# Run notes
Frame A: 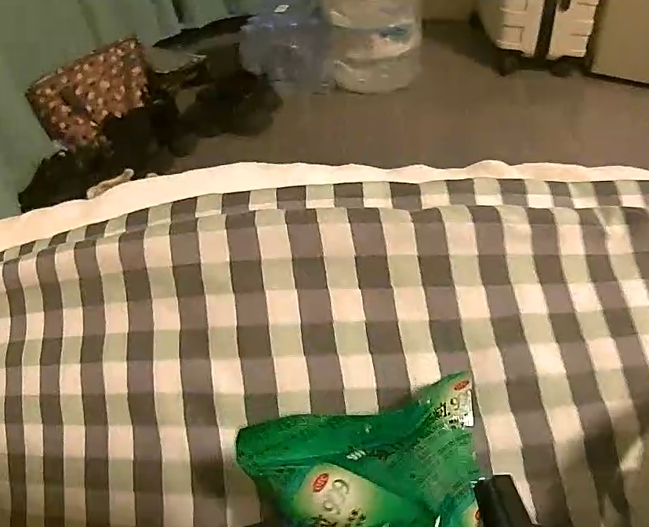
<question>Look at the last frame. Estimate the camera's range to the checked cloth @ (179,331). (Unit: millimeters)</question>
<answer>140 millimetres</answer>
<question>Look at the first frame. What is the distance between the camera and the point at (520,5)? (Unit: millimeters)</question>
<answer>1103 millimetres</answer>
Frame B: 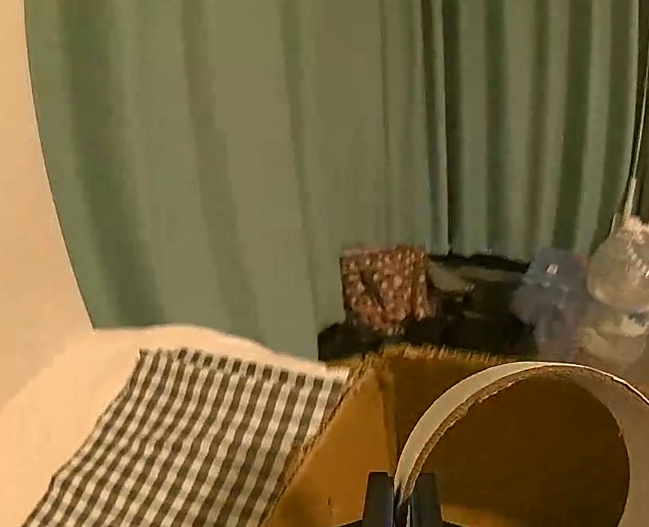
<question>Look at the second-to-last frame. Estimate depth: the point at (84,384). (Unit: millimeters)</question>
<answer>138 millimetres</answer>
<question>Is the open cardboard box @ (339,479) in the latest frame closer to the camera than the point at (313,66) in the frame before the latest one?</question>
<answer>yes</answer>
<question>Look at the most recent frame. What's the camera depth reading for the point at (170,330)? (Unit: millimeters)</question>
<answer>568 millimetres</answer>
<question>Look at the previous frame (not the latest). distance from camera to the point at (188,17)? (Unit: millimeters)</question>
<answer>1627 millimetres</answer>
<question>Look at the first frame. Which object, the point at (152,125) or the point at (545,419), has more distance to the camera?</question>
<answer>the point at (152,125)</answer>
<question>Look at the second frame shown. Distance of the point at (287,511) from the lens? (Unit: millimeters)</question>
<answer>194 millimetres</answer>
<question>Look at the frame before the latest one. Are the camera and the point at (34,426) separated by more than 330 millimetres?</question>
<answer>no</answer>
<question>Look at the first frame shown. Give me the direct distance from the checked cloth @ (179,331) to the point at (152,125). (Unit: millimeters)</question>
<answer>1118 millimetres</answer>
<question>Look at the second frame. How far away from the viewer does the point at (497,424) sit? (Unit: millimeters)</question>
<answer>264 millimetres</answer>
